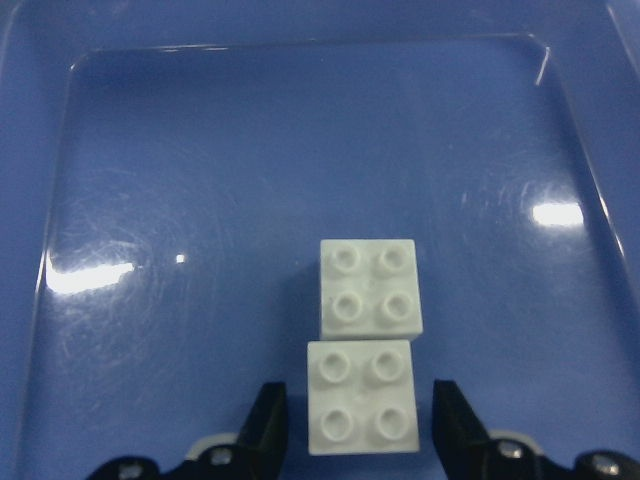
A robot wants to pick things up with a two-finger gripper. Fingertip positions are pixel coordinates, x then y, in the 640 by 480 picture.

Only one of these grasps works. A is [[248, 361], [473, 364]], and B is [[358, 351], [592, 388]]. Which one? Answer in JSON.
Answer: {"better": "A", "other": "finger_hits_object"}

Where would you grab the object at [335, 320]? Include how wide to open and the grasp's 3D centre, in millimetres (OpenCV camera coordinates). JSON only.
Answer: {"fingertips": [[277, 345], [444, 347]], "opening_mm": 57, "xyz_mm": [13, 36, 157]}

